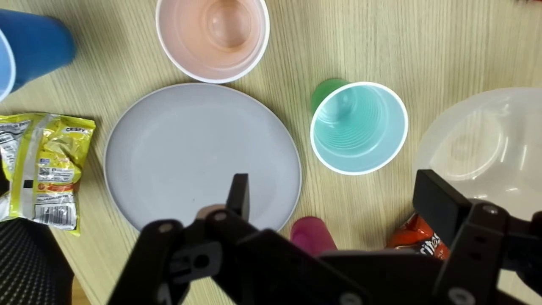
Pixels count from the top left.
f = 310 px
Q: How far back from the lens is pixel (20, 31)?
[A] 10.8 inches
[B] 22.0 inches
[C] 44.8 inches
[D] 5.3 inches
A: A
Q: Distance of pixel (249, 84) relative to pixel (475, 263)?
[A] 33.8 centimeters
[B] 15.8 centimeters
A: A
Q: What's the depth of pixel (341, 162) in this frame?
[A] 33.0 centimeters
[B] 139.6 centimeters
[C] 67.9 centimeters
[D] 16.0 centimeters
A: A
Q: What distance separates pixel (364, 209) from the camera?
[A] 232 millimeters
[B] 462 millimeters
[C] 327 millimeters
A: B
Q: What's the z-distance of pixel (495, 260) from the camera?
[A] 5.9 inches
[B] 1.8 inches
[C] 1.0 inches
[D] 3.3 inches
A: D
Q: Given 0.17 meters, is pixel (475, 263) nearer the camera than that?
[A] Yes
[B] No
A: A
